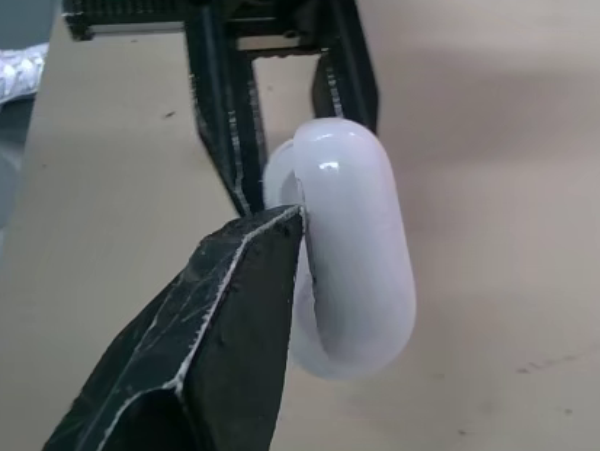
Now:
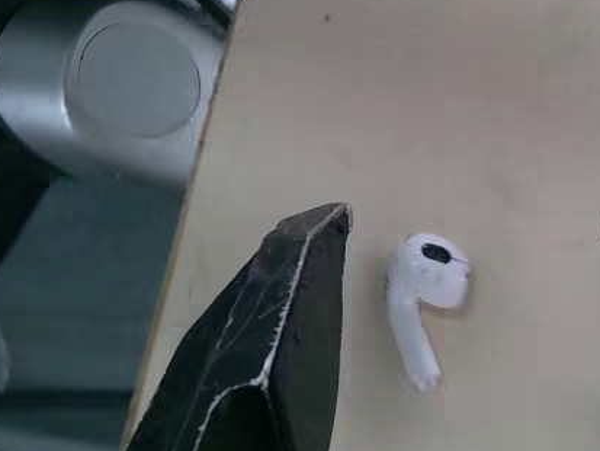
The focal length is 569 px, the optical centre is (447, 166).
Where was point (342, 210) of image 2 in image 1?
on the gripper
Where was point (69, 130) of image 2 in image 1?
out of view
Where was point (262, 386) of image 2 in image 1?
on the gripper
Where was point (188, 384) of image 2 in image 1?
on the gripper
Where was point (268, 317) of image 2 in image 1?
on the gripper
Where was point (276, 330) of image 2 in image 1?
on the gripper
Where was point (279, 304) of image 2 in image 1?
on the gripper
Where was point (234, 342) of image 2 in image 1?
on the gripper
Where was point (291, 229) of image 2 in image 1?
on the gripper
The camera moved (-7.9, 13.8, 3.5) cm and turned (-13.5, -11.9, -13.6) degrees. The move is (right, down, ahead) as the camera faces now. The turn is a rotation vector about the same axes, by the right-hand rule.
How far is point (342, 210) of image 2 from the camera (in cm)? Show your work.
In image 1: it moves with the camera, so can't triangulate
Depth ≈ 10.8 cm
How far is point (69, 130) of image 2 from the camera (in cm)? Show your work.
In image 1: out of view, so can't triangulate
Depth ≈ 24.4 cm
